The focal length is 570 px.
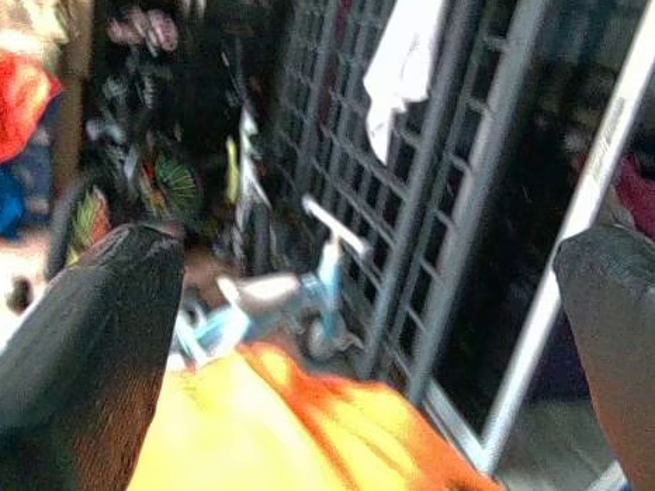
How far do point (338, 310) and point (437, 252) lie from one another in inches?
12.22

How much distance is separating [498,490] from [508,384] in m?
0.93

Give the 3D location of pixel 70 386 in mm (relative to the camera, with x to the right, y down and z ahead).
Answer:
(-28, 15, 63)

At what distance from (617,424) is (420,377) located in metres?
1.14

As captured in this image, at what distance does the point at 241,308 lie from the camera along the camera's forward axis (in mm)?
1245

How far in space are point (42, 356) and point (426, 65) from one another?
4.105 feet

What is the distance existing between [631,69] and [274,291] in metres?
0.82

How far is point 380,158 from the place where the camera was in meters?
1.39

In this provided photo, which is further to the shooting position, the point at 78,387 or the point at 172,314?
the point at 172,314

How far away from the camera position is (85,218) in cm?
133.1

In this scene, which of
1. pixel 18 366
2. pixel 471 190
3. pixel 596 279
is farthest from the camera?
pixel 471 190

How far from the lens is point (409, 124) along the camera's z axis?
1298 millimetres

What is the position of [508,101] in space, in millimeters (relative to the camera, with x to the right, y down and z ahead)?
(333, -264, 1031)

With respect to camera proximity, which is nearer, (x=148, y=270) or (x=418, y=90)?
(x=148, y=270)

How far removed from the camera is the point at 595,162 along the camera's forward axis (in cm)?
96.0

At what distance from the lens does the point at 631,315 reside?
7.9 cm

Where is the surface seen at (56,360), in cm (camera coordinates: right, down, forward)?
(-2.9, 1.2, 6.2)

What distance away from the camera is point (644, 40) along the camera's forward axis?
898 mm

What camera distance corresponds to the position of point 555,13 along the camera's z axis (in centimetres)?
98.1

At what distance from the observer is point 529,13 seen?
3.237ft

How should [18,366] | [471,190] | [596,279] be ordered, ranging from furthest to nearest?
1. [471,190]
2. [596,279]
3. [18,366]

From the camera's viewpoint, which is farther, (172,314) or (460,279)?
(460,279)

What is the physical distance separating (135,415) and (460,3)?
118.2 centimetres
